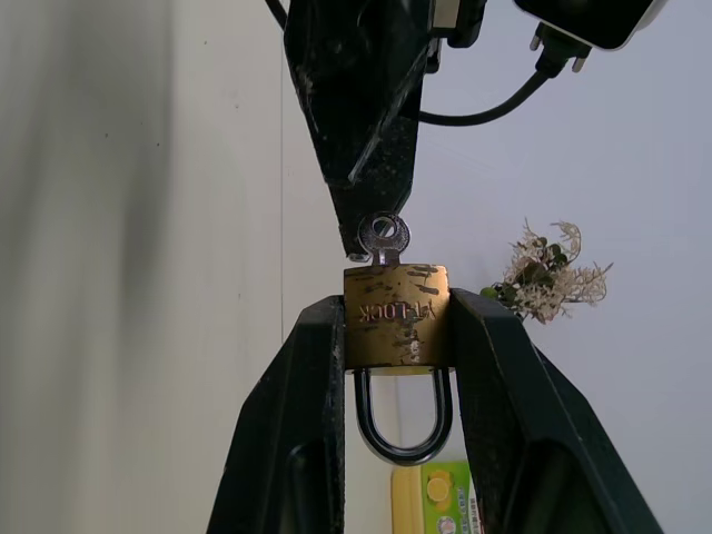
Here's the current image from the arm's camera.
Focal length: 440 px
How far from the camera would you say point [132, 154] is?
0.187 m

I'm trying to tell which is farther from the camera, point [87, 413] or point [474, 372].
Point [87, 413]

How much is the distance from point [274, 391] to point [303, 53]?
0.065 m

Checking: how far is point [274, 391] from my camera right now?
0.070 m

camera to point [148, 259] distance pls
0.187 m

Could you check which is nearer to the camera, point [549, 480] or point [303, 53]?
Point [549, 480]

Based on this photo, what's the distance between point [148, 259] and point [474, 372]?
0.155 m

